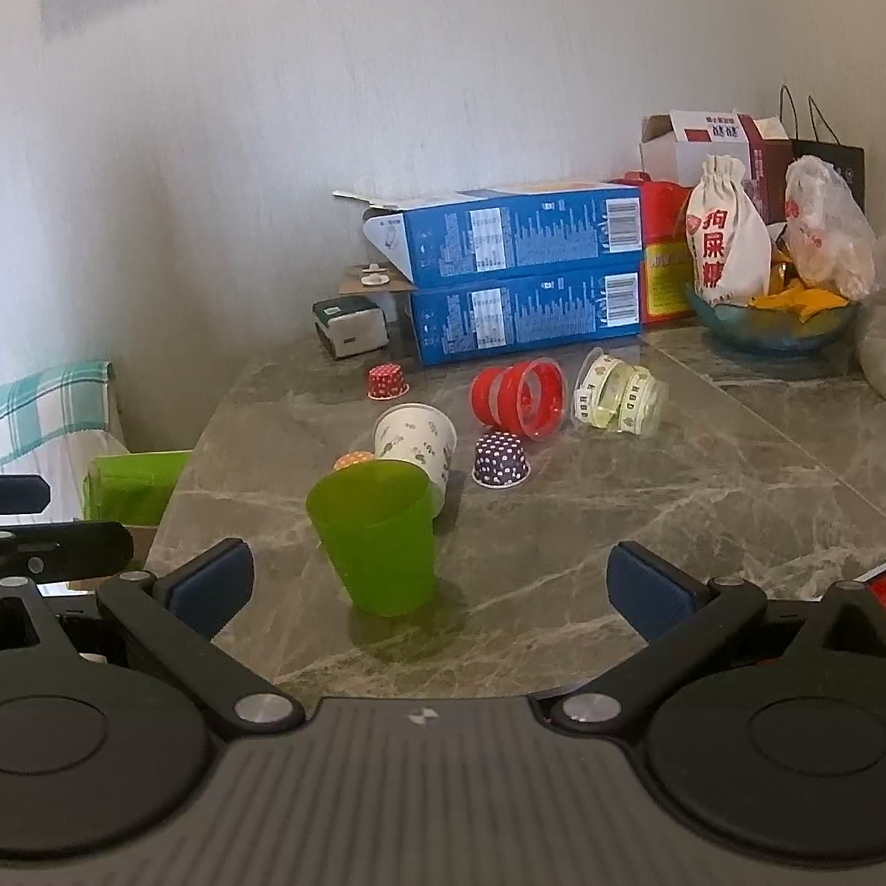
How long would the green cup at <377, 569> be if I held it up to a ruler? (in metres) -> About 0.099 meters.
